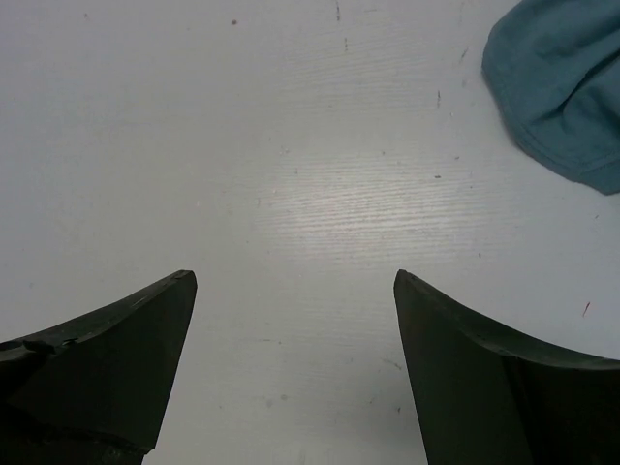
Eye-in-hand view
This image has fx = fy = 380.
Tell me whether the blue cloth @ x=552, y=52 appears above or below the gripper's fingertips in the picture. Above
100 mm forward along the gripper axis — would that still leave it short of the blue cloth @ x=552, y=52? Yes
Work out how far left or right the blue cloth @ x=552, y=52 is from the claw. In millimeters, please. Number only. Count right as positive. +188
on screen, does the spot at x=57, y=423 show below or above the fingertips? Below
